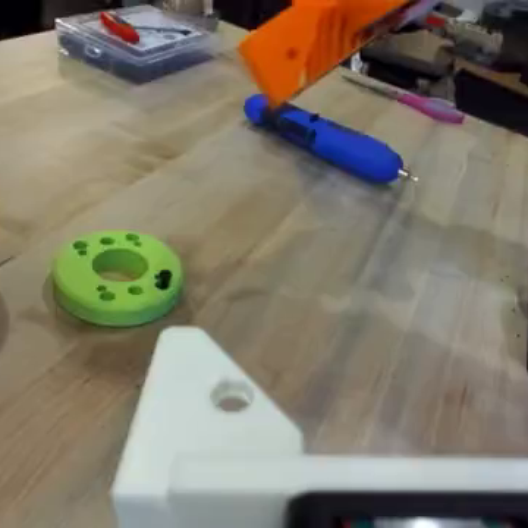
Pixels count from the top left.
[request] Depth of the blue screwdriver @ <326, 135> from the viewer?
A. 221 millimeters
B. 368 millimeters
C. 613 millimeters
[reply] C
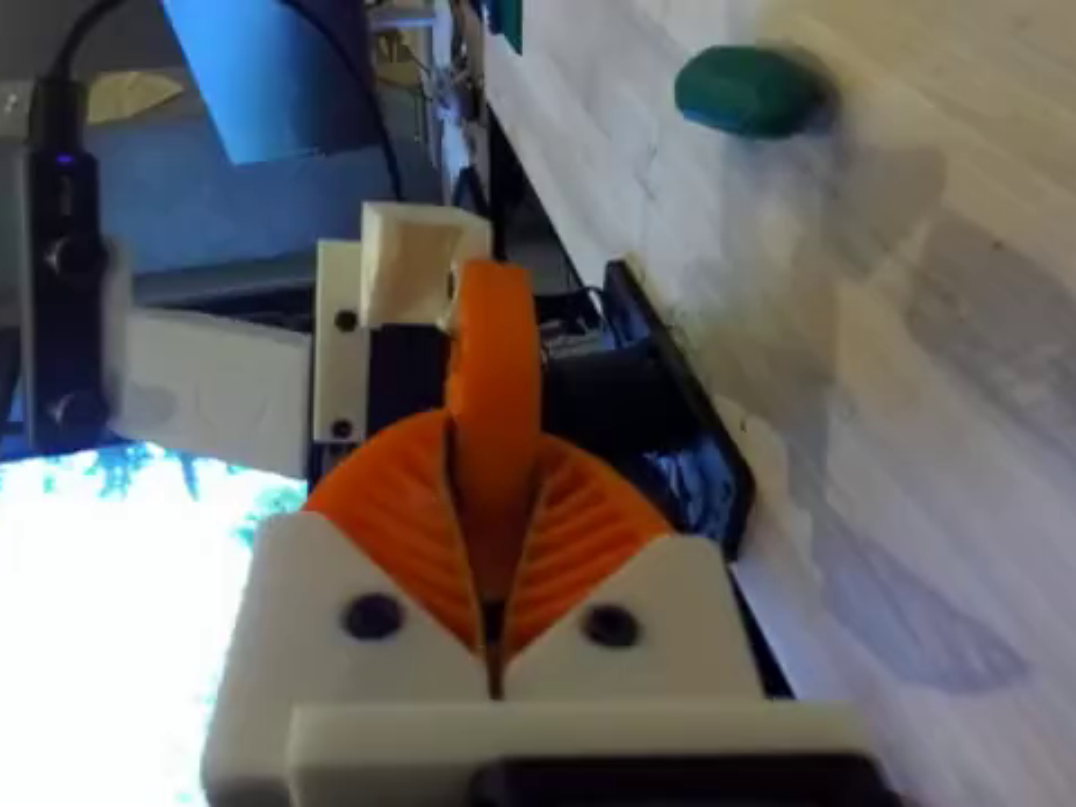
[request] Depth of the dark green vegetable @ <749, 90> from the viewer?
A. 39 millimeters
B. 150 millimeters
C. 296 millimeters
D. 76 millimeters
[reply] C
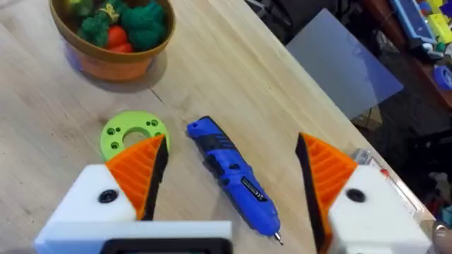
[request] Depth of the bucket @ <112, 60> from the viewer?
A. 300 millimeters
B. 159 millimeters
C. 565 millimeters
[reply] A
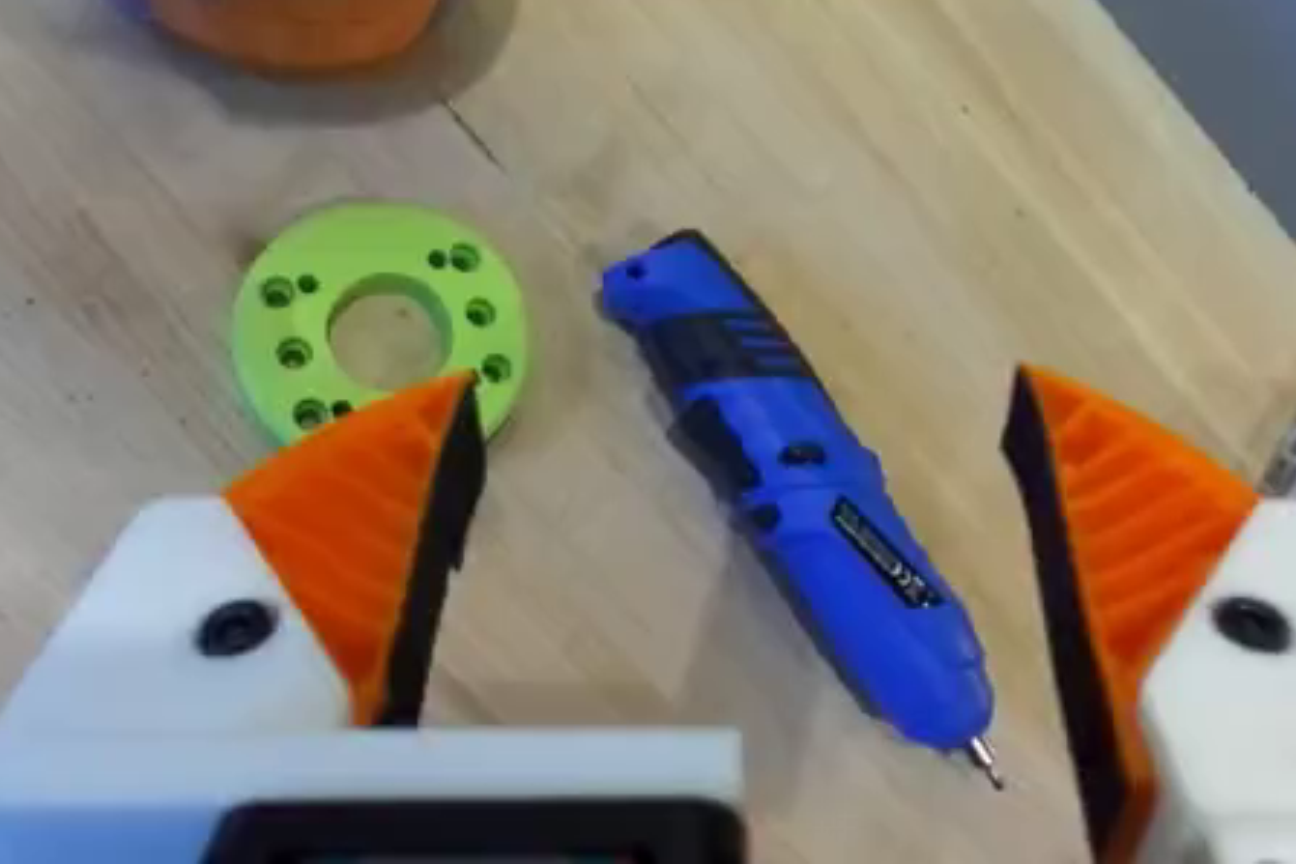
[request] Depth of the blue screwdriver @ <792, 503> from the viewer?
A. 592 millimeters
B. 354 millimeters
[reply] B
